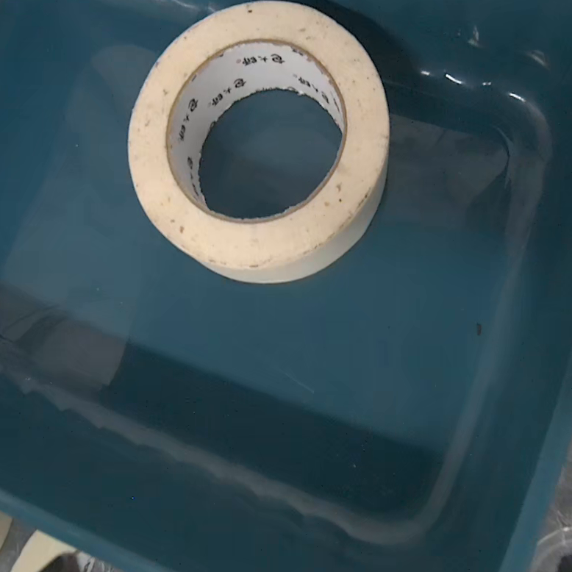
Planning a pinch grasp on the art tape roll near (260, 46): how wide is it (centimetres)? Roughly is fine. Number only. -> 12
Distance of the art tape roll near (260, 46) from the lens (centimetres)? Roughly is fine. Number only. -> 22
